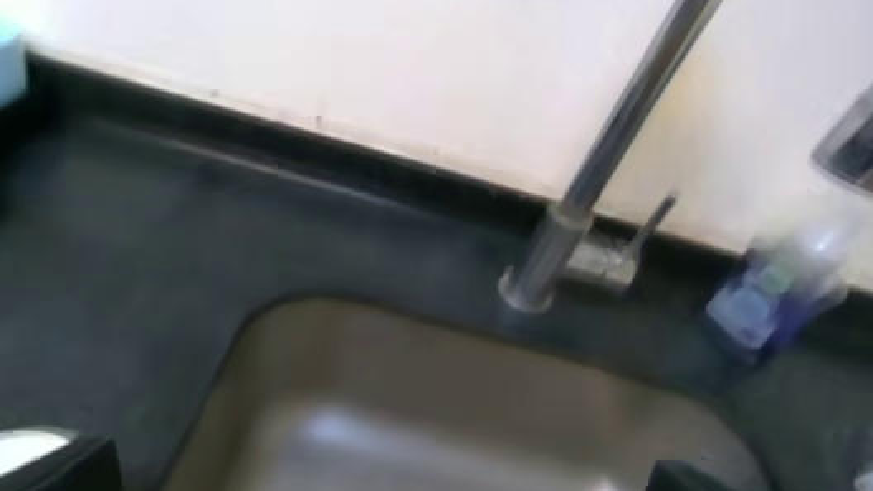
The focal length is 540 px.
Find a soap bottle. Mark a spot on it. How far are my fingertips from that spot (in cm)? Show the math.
Where the fingertips would meet: pixel (383, 478), depth ≈ 9.7 cm
Soap bottle: pixel (782, 288), depth ≈ 42.8 cm
Forward = object depth − fingertip depth = 42.8 − 9.7 = 33.1 cm
Right of the fingertips ≈ 32.0 cm
Down from the fingertips ≈ -3.3 cm
Straight-line distance = √(forward² + right² + down²) = √(33.1² + 32.0² + (-3.3)²) = 46.2 cm
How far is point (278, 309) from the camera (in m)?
0.41
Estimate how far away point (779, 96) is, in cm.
41.9
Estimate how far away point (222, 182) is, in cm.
48.8
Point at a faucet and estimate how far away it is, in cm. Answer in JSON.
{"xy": [572, 253], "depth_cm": 41.1}
